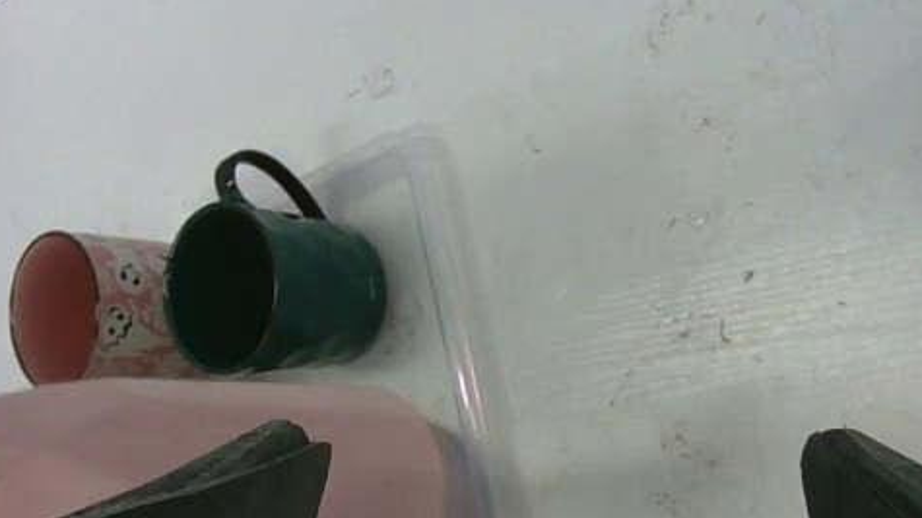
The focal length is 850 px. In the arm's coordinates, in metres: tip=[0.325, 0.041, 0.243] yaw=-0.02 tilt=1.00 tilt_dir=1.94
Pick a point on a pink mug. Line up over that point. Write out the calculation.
Pink mug: at (88, 278)
Where the gripper would land: (852, 387)
Error right in the picture ~ -0.392 m
Error up in the picture ~ 0.055 m
Picture right, in the arm's axes = (cos(yaw), sin(yaw)) = (cos(-0.02), sin(-0.02)) = (1.000, -0.020)
Picture up, in the arm's axes = (-sin(yaw), cos(yaw)) = (0.020, 1.000)
Move = error right * picture right + error up * picture up = -0.392 * (1.000, -0.020) + 0.055 * (0.020, 1.000) = (-0.391, 0.063) m
New position = tip + move = (0.325, 0.041) + (-0.391, 0.063) = (-0.066, 0.104) m
Length of the move = sqrt((-0.391)**2 + 0.063**2) = 0.396 m
Lined up before the move (within 0.02 m)? 0.396 >= 0.02, so no
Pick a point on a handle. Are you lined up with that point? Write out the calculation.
Handle: at (264, 161)
Where the gripper would land: (852, 387)
Error right in the picture ~ -0.304 m
Error up in the picture ~ 0.120 m
Picture right, in the arm's axes = (cos(yaw), sin(yaw)) = (cos(-0.02), sin(-0.02)) = (1.000, -0.020)
Picture up, in the arm's axes = (-sin(yaw), cos(yaw)) = (0.020, 1.000)
Move = error right * picture right + error up * picture up = -0.304 * (1.000, -0.020) + 0.120 * (0.020, 1.000) = (-0.302, 0.126) m
New position = tip + move = (0.325, 0.041) + (-0.302, 0.126) = (0.023, 0.167) m
Length of the move = sqrt((-0.302)**2 + 0.126**2) = 0.327 m
Lined up (within 0.02 m)? 0.327 >= 0.02, so no
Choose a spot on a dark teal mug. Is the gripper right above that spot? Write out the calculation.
Dark teal mug: at (276, 266)
Where the gripper would land: (852, 387)
Error right in the picture ~ -0.250 m
Error up in the picture ~ 0.056 m
Picture right, in the arm's axes = (cos(yaw), sin(yaw)) = (cos(-0.02), sin(-0.02)) = (1.000, -0.020)
Picture up, in the arm's axes = (-sin(yaw), cos(yaw)) = (0.020, 1.000)
Move = error right * picture right + error up * picture up = -0.250 * (1.000, -0.020) + 0.056 * (0.020, 1.000) = (-0.249, 0.061) m
New position = tip + move = (0.325, 0.041) + (-0.249, 0.061) = (0.076, 0.102) m
Length of the move = sqrt((-0.249)**2 + 0.061**2) = 0.256 m
Lined up (within 0.02 m)? 0.256 >= 0.02, so no
